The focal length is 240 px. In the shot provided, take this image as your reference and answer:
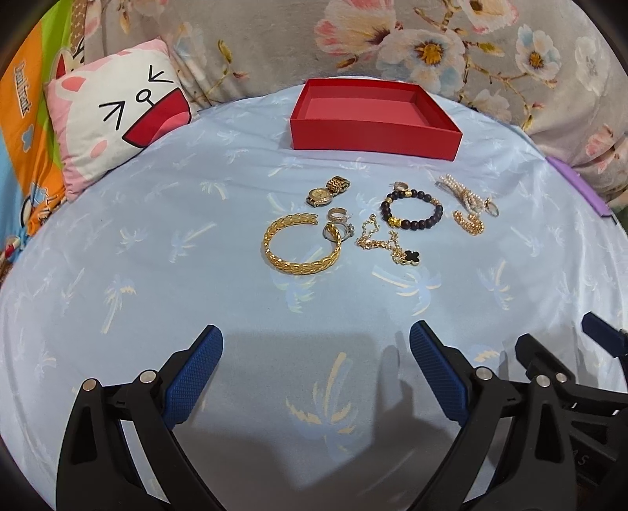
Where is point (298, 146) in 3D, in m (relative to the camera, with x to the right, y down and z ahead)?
(-0.022, -0.150, 0.311)

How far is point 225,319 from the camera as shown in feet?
0.462

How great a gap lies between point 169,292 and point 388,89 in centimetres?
53.1

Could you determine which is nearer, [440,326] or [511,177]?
[440,326]

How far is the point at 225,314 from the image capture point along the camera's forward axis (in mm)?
144

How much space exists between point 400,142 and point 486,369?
29.9 centimetres

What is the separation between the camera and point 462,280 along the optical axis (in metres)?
0.157

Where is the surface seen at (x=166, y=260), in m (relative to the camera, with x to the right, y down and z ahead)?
(-0.124, 0.004, 0.176)

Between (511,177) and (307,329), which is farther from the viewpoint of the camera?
(511,177)

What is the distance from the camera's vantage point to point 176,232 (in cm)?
19.9

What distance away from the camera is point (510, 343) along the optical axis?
0.382 feet

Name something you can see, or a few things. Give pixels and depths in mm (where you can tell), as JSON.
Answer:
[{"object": "empty red box", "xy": [375, 136], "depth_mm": 285}, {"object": "gold bangle", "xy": [300, 246]}, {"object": "dark bead bracelet", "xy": [412, 210]}, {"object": "watch", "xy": [320, 195], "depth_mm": 222}, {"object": "blue palm-print bed sheet", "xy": [118, 244], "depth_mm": 192}]

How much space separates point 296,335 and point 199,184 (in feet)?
0.731

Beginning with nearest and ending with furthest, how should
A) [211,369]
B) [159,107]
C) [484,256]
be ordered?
[211,369] → [484,256] → [159,107]

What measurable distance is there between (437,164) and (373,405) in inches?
12.11

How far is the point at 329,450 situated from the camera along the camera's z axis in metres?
0.089

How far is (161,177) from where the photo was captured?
28.6 cm

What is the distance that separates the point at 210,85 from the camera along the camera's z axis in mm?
470
